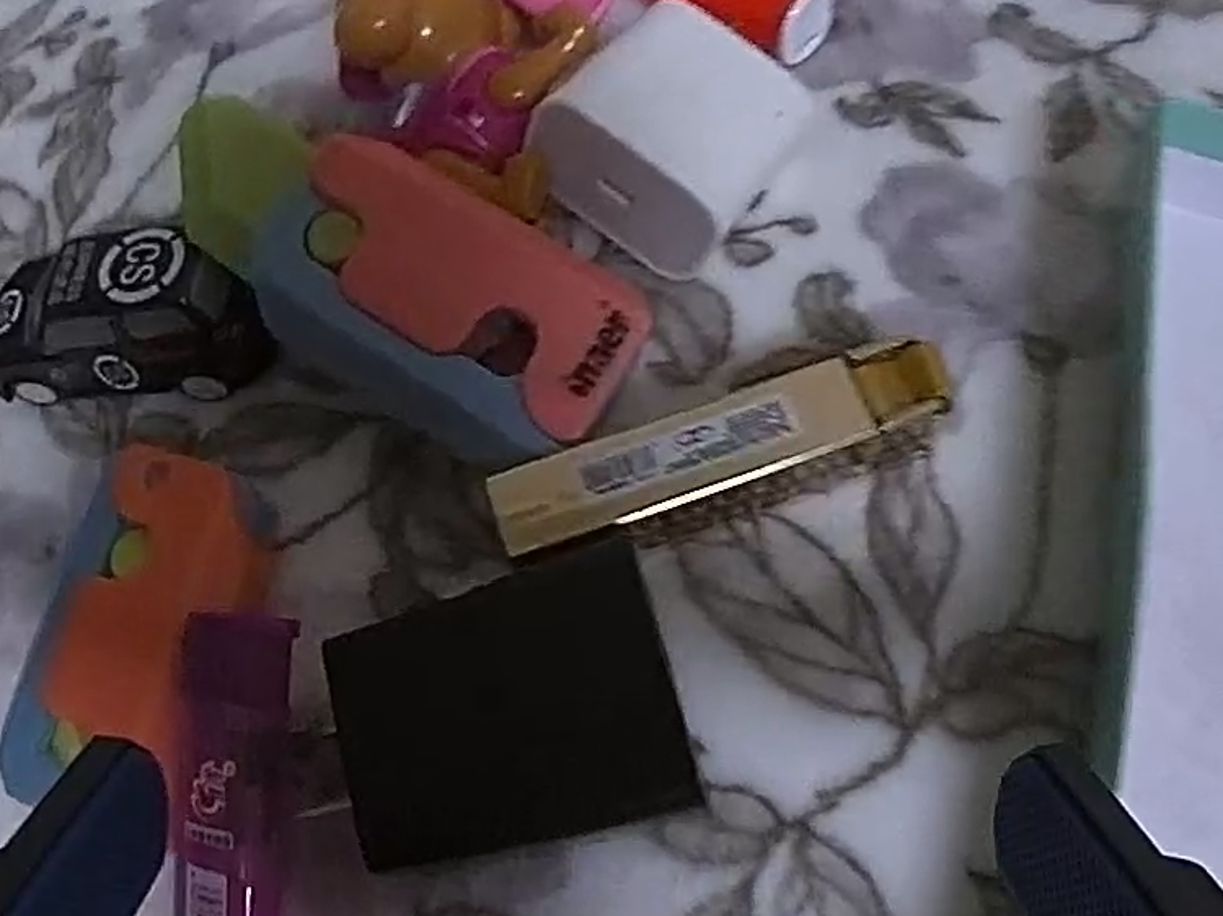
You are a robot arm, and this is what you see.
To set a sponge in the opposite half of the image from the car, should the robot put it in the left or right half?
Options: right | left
right
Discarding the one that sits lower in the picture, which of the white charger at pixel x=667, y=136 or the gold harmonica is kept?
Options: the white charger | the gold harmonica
the white charger
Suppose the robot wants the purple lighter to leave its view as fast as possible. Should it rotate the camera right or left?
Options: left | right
right
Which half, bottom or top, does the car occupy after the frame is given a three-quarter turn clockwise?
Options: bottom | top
bottom
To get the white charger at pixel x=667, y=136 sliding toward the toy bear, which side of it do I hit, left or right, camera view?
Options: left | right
right
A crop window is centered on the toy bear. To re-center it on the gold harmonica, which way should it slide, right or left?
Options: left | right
right
